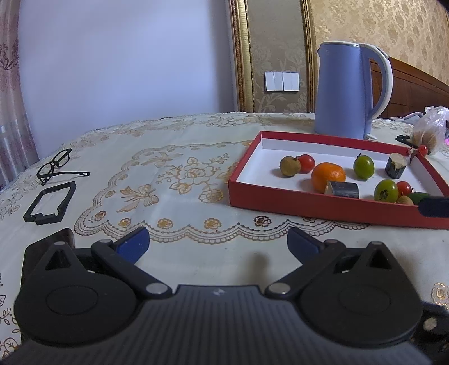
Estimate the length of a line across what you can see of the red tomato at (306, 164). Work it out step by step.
Actual size ≈ 2.8 cm
Edges: (304, 154), (308, 173)
Apparent size = √((308 - 304)² + (173 - 154)²) = 19 px
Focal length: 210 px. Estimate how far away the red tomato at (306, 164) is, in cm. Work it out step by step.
Depth = focal length × actual size / apparent size = 210 × 2.8 / 19 = 30.9 cm
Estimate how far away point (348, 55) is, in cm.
32.7
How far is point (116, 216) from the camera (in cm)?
23.7
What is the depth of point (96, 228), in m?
0.217
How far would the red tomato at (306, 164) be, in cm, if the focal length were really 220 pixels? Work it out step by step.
Depth = focal length × actual size / apparent size = 220 × 2.8 / 19 = 32.4 cm
